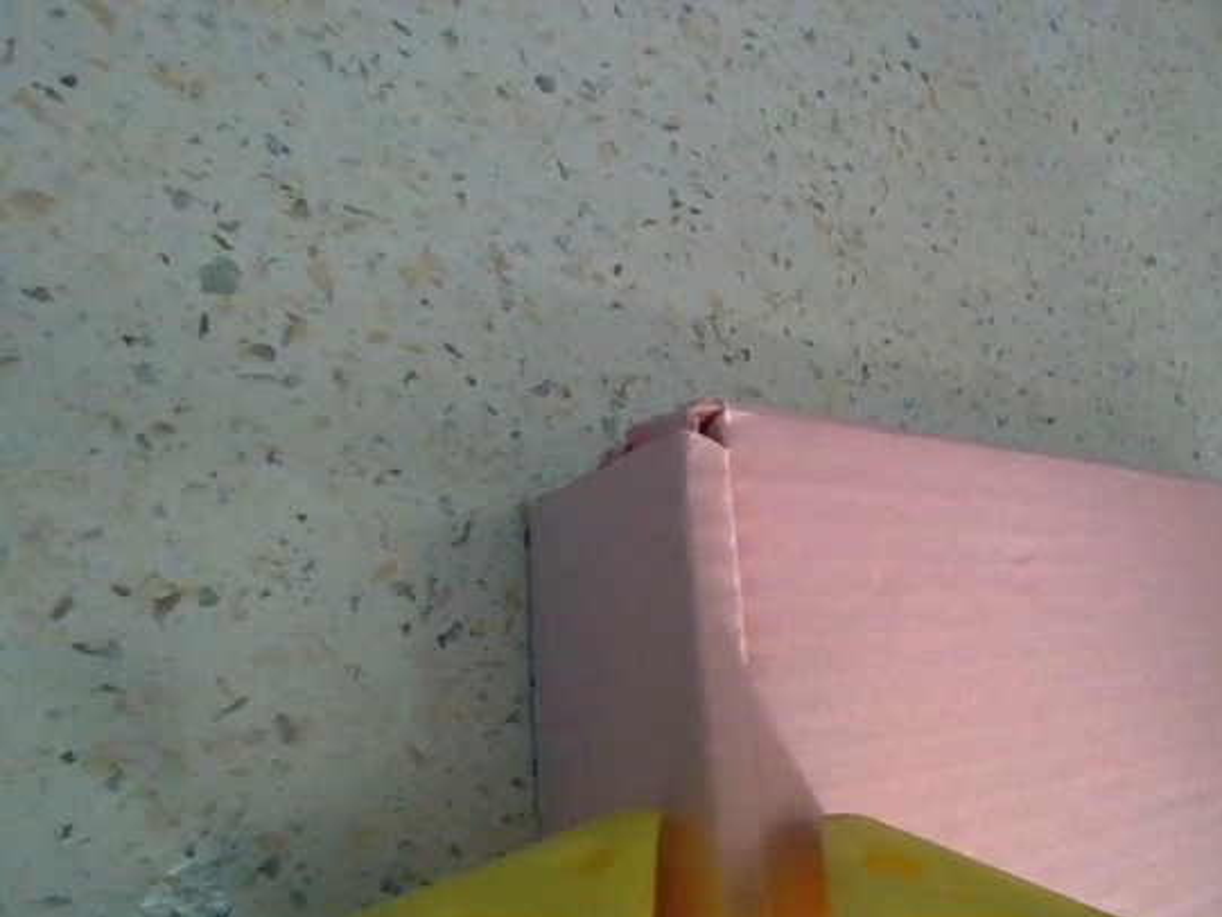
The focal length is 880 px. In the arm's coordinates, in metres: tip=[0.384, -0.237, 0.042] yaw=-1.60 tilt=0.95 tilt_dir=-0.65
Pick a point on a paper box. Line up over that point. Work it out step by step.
Paper box: pixel (992, 656)
Where the gripper would land: (734, 863)
Error right in the picture ≈ 0.037 m
Error up in the picture ≈ 0.024 m
Picture right, in the arm's axes = (cos(yaw), sin(yaw)) = (cos(-1.60), sin(-1.60)) = (-0.029, -1.000)
Picture up, in the arm's axes = (-sin(yaw), cos(yaw)) = (1.000, -0.029)
Move = error right × picture right + error up × picture up = 0.037 × (-0.029, -1.000) + 0.024 × (1.000, -0.029) = (0.023, -0.038) m
New position = tip + move = (0.384, -0.237) + (0.023, -0.038) = (0.407, -0.275) m
Length of the move = √(0.023² + (-0.038)²) = 0.044 m
Lined up before moving (within 0.02 m)? 0.044 ≥ 0.02, so no
